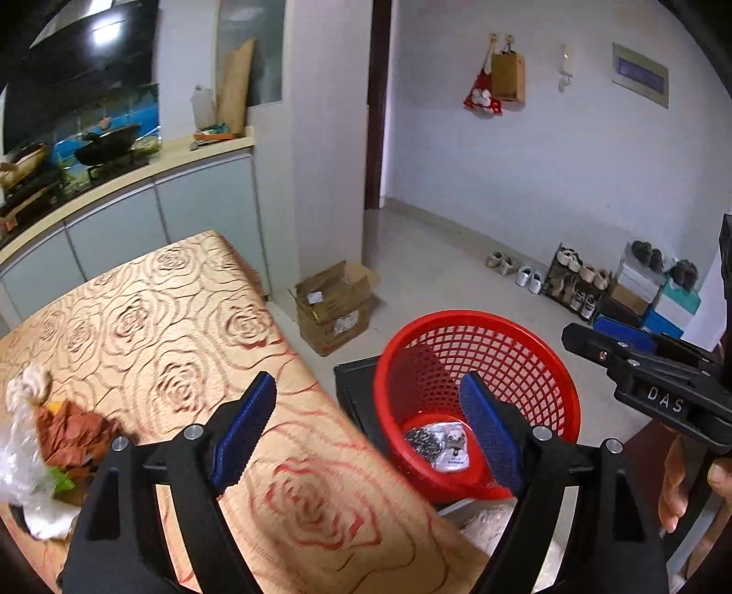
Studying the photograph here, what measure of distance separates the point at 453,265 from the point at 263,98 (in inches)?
54.31

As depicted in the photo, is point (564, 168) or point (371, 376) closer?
point (371, 376)

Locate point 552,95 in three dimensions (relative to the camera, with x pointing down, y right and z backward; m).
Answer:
(-1.222, 1.093, -1.026)

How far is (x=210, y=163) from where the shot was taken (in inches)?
31.22

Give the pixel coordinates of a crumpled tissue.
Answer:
[29, 383]

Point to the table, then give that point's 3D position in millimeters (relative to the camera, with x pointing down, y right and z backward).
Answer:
[182,320], at (19, -202, -265)

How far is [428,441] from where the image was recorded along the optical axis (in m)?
0.325

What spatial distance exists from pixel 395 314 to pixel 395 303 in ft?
0.256

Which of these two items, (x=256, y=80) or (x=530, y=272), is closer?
(x=256, y=80)

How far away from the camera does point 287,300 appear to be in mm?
1215

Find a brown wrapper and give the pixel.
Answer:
(72,434)

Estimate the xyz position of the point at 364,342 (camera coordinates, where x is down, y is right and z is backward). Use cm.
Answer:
(16.2, -0.3, -116.5)

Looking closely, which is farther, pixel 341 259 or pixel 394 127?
pixel 394 127

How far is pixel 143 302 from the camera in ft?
0.930

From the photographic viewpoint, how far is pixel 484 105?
4.284 feet

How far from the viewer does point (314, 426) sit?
19.0 centimetres

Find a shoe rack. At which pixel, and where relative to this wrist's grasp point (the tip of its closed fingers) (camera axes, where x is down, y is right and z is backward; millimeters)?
[578,283], offset (-152, 1229, -1158)

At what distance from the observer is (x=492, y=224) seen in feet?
5.862

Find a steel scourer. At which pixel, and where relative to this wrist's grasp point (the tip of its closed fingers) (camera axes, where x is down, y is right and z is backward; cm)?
(419, 440), offset (13.9, 6.9, -19.4)

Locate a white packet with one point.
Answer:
(451,450)

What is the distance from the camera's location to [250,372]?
0.224m

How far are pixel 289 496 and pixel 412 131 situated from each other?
2.291 metres

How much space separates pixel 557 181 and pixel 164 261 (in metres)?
1.878
